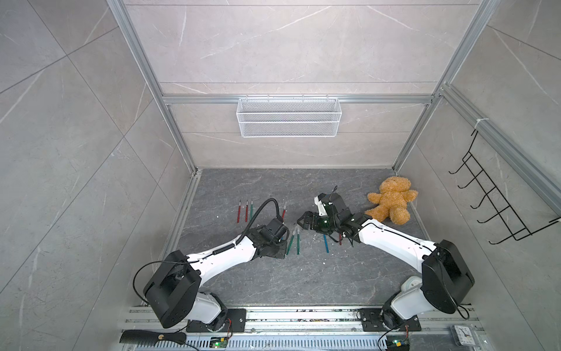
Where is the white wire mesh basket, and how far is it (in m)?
(256, 120), 0.896 m
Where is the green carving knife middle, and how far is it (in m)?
(289, 245), 0.935 m
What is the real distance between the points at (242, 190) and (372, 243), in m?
0.74
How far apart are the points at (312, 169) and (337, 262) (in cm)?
54.6
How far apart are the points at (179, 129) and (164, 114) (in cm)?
11.1
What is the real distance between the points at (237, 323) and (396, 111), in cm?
111.6
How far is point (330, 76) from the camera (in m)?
0.87
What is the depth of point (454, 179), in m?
0.87
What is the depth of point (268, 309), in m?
0.78
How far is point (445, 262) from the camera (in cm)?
49.0
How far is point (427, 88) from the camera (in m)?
0.92
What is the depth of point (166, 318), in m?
0.41
